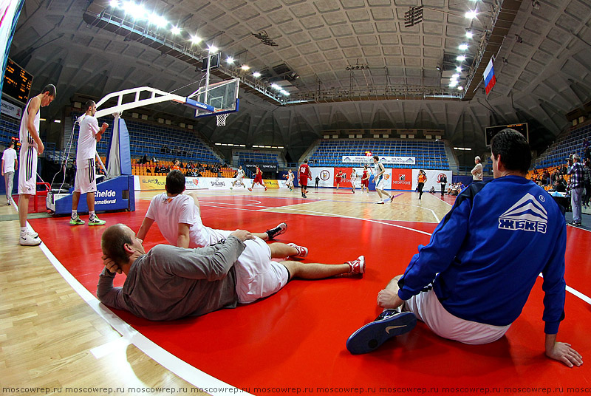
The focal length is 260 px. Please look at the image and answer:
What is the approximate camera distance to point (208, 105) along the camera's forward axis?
16297 millimetres

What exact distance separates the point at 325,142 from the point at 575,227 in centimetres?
3271

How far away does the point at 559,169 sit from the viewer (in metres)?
18.3

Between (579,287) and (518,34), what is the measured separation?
19.9 meters

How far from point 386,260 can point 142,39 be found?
20553 millimetres

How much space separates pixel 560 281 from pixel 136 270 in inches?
91.4

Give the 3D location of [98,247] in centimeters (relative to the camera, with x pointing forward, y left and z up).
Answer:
(333, 250, -62)

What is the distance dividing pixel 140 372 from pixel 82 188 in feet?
14.9

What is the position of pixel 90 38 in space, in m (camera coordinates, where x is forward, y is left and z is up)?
(18.58, 14.48, 11.25)

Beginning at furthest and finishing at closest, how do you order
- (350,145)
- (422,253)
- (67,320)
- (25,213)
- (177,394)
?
(350,145) > (25,213) > (67,320) > (422,253) > (177,394)

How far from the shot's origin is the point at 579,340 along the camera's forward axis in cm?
160

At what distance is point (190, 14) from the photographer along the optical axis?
16.8 metres

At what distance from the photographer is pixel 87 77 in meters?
22.6

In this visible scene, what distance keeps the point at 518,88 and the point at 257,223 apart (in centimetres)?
2755

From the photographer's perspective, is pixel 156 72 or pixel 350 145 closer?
pixel 156 72

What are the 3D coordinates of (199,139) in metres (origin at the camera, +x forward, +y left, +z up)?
(35.22, 12.91, 7.87)

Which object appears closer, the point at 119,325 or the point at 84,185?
the point at 119,325

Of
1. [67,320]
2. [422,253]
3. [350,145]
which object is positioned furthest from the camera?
[350,145]

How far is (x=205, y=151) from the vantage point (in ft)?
112

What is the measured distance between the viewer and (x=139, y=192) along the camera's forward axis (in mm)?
15141

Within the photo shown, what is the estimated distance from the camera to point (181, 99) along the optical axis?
517 inches

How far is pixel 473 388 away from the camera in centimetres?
119
